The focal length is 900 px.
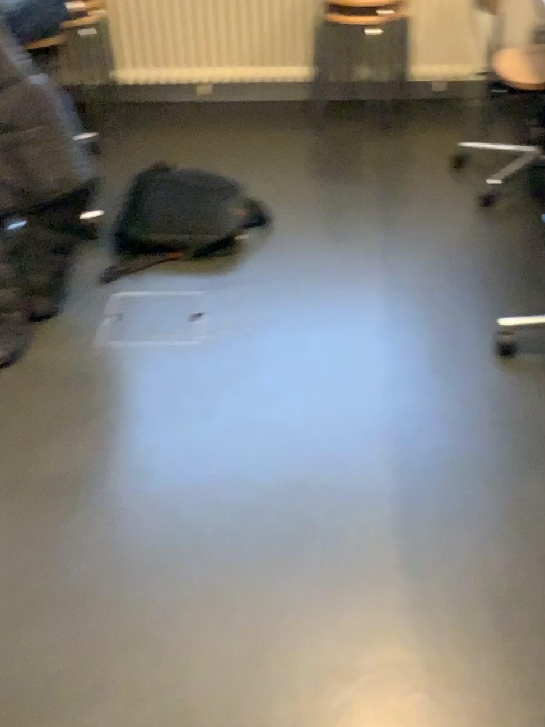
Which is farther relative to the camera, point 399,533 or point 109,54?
point 109,54

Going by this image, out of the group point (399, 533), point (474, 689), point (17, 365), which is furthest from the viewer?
point (17, 365)

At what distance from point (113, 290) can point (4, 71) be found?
2.28ft

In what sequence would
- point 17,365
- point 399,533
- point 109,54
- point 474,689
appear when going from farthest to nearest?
point 109,54 > point 17,365 > point 399,533 > point 474,689

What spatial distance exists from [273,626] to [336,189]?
6.48ft

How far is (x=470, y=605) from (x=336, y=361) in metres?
0.87

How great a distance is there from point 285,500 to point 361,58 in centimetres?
251

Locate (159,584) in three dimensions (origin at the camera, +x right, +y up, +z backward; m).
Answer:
(-0.22, -0.44, -1.79)

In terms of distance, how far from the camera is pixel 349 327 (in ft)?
8.31

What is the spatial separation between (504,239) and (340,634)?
1.69 metres

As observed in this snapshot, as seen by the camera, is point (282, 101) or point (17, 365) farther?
point (282, 101)

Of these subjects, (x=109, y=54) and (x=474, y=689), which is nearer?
(x=474, y=689)

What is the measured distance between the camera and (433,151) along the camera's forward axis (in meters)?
3.55

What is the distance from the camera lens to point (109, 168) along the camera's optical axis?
150 inches

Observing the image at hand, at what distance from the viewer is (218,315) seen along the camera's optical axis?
8.57 ft

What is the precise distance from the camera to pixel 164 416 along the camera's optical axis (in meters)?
2.23

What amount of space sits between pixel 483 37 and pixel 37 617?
310 cm

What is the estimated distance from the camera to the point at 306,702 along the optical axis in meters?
1.55

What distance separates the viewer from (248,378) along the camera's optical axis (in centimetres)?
235

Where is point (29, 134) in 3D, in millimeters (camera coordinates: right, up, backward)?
(-641, 604, -2423)

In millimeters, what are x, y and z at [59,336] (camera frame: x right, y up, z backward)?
(-596, 75, -2546)

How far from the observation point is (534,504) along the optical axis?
193cm

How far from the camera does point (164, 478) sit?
2.04 meters
